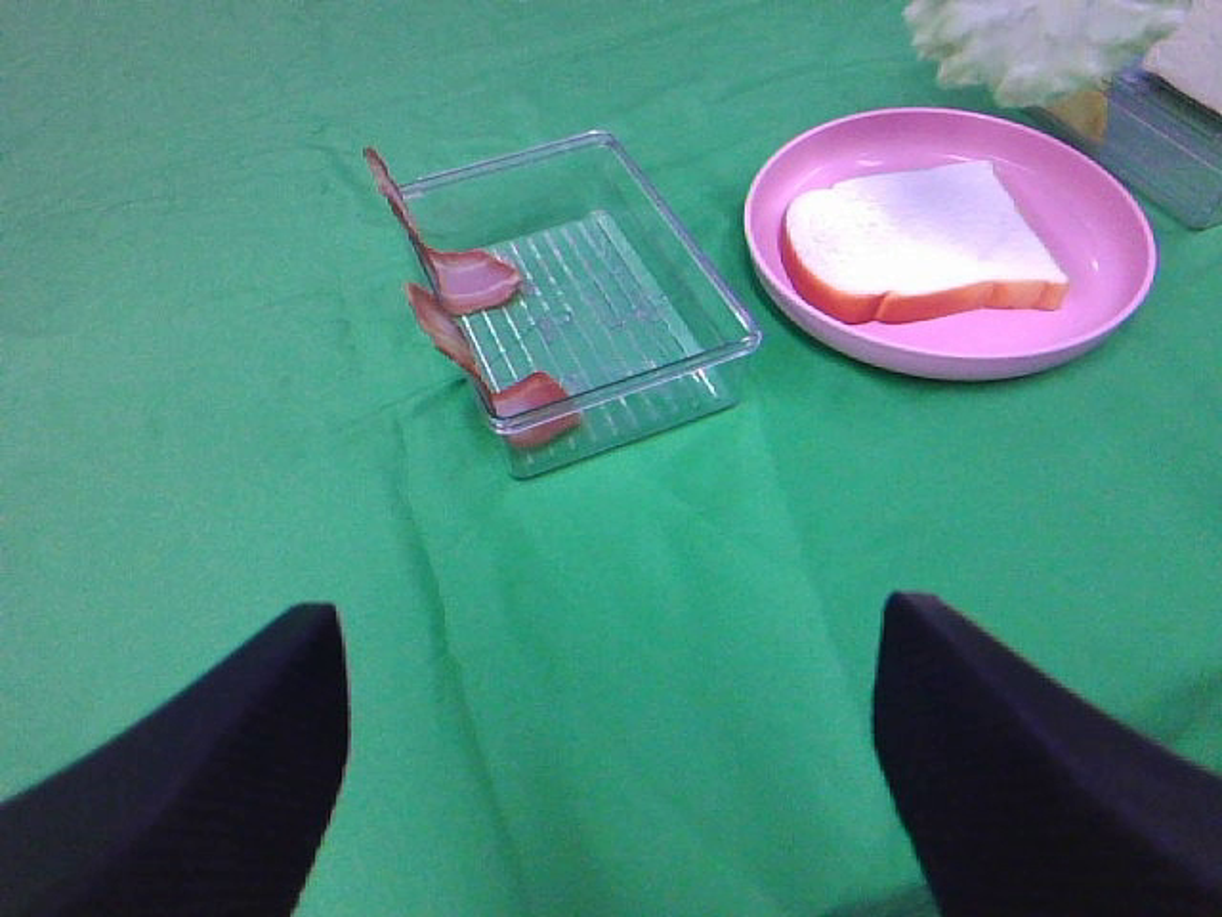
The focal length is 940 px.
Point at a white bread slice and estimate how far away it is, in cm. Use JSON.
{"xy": [923, 243], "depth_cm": 50.5}
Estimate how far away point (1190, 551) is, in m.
0.407
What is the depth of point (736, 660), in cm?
38.1
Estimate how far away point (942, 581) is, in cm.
40.1
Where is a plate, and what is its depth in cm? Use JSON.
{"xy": [1083, 214], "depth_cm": 53.2}
